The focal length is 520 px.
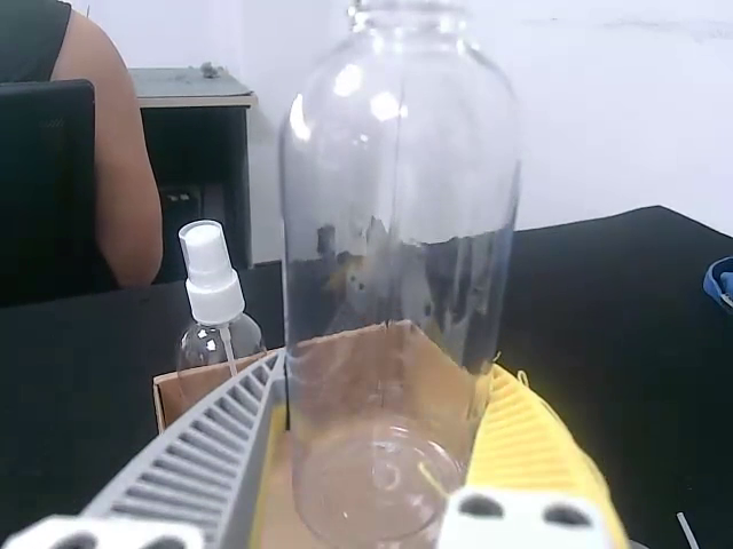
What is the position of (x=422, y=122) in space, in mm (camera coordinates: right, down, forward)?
(11, -23, 82)

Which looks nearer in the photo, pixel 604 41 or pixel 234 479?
pixel 234 479

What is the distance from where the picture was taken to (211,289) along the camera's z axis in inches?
8.56

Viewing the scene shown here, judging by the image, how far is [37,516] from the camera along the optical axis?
0.265 m

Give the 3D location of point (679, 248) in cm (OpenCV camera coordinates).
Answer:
(39.0, -2.2, 62.7)

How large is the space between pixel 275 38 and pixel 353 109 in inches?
74.41

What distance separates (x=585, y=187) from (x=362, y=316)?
924 millimetres

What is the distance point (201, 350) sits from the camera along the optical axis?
23.0 centimetres

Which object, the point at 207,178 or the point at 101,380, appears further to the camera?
the point at 207,178

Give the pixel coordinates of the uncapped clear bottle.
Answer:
(394, 286)

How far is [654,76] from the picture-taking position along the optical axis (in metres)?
0.782

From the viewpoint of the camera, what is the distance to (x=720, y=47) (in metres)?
0.685

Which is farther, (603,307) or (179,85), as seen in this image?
(179,85)

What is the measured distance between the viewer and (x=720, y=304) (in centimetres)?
46.9

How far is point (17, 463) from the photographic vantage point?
0.295 metres

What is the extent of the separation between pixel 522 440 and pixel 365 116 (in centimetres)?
6.4

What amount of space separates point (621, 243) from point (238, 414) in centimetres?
63.7

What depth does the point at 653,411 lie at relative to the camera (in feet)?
1.189
